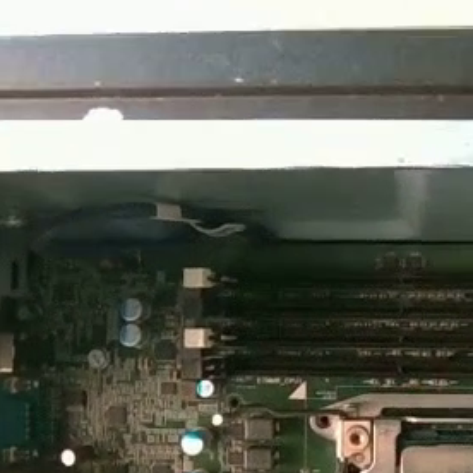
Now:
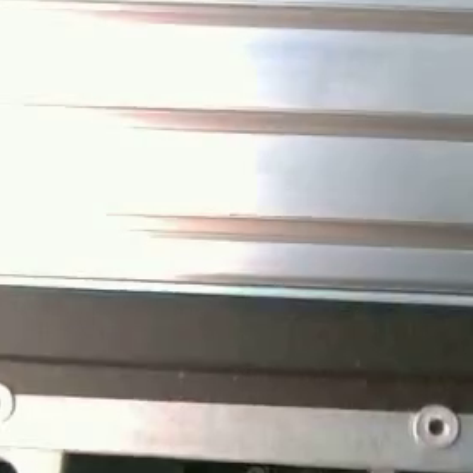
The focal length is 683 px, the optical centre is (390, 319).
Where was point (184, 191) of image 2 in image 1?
hidden
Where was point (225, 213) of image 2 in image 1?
hidden
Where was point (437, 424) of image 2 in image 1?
out of view
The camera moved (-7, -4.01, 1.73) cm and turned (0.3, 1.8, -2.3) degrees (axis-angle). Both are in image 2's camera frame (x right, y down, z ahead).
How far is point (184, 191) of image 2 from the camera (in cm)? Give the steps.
Same point in image 1: hidden, so can't triangulate
Estimated depth ≈ 25.1 cm
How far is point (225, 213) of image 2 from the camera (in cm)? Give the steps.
Same point in image 1: hidden, so can't triangulate
Estimated depth ≈ 25.1 cm
